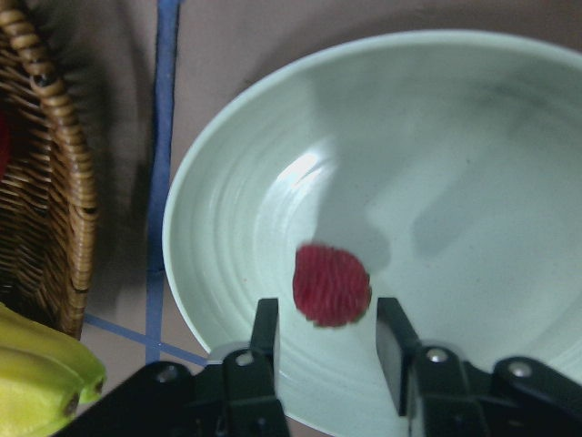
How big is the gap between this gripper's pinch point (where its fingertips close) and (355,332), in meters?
0.046

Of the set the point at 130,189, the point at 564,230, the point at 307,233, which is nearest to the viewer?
the point at 564,230

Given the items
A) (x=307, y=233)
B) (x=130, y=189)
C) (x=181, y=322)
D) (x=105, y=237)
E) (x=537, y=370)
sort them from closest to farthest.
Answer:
(x=537, y=370)
(x=307, y=233)
(x=130, y=189)
(x=105, y=237)
(x=181, y=322)

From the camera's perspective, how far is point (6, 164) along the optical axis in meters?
0.175

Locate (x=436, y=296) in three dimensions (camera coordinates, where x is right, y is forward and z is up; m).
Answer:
(0.058, 0.177, -0.033)

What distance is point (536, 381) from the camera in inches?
3.88

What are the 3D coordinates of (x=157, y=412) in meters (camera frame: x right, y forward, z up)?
(-0.031, 0.094, -0.043)

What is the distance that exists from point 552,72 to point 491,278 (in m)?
0.084

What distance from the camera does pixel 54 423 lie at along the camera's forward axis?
0.151m

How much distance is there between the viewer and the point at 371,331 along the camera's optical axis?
197mm

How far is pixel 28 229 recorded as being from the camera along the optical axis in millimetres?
214

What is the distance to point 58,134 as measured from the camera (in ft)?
0.448

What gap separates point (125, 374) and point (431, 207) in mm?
246

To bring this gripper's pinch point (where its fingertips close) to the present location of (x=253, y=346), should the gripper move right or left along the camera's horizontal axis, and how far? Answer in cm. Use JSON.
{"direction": "left", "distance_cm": 2.4}

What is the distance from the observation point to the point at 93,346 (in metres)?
0.282

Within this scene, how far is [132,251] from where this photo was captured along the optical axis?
0.718 feet

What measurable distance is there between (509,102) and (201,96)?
10.4cm

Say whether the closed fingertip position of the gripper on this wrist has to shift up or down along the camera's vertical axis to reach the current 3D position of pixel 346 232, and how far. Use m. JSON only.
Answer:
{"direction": "up", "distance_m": 0.032}

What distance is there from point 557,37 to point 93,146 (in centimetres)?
17.7

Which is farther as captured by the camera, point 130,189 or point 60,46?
point 130,189

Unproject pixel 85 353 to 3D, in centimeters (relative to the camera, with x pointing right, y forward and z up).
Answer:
(-9.2, 18.5, -5.9)

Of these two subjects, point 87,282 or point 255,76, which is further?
point 87,282

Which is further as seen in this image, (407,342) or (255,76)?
(255,76)

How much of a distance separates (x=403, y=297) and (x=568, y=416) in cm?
9.5

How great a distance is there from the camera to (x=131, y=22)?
150 millimetres

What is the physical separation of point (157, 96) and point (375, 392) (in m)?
0.172

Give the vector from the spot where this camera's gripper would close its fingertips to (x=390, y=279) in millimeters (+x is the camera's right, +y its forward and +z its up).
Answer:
(27, 18, 13)
